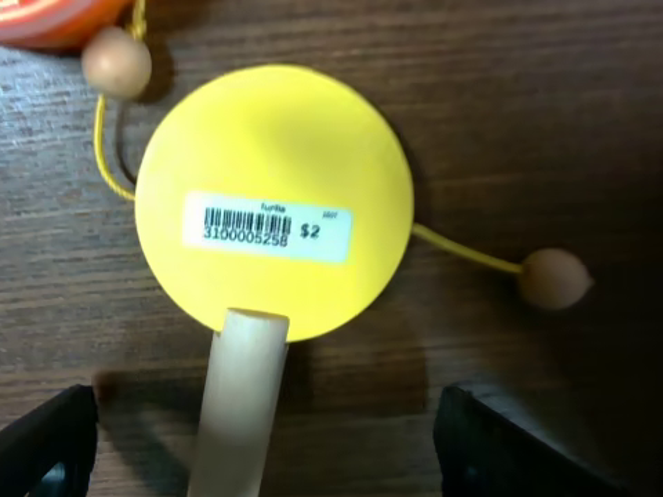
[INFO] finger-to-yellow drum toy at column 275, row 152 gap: 2.1 in
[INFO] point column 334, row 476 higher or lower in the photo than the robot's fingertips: lower
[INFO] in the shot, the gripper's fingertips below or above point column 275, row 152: below
